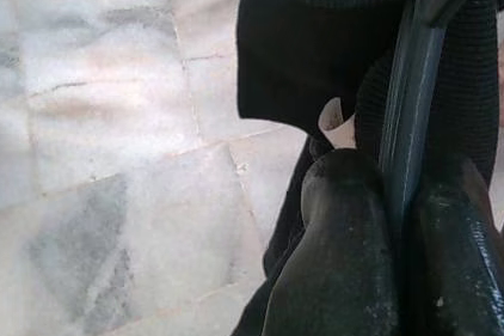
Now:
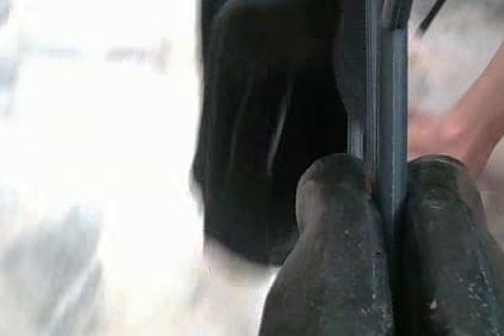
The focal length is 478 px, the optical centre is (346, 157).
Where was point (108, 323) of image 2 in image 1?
[142, 309]
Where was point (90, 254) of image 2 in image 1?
[115, 239]
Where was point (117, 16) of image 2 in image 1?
out of view
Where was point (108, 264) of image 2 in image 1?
[135, 248]
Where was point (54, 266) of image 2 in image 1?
[80, 253]
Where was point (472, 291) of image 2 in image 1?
on the gripper
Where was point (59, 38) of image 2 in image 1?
[56, 7]
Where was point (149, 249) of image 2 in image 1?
[177, 228]
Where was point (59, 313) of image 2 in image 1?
[91, 303]
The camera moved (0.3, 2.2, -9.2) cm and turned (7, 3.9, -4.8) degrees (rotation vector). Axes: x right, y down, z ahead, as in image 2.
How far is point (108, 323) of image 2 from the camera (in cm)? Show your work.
Match in image 1: (142, 309)
Lens distortion: small
With the camera's turn undone = (142, 309) rotated by (-7, -3.9, 4.8) degrees = (76, 362)
Parallax in y = 362 - 323 = 39 px
Pixels from centre = 362 - 157 = 205 px
Depth = (focal length * move down - pixels from centre * move ahead) / parallax = (478 * 2.2 - 205 * (-9.2)) / 39 = (1051.6 - (-1886)) / 39 = 2937.6 / 39 = 75.3 cm
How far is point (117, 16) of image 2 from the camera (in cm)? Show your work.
Match in image 1: out of view, so can't triangulate
Depth: about 108.2 cm
